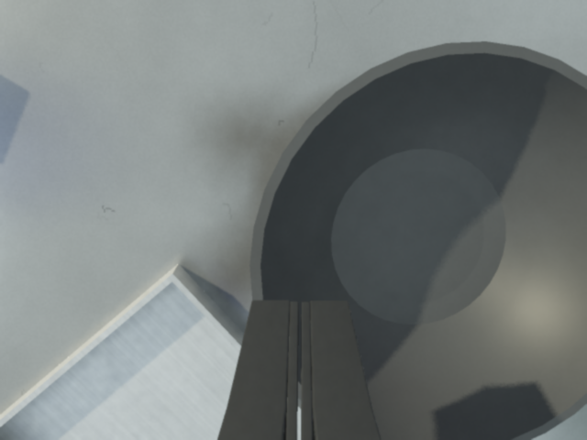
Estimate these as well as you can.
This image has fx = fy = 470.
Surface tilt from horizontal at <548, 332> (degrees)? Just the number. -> 55
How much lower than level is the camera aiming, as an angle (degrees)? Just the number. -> 79
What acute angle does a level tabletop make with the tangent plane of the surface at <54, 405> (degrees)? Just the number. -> 0
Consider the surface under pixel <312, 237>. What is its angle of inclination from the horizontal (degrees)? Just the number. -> 44
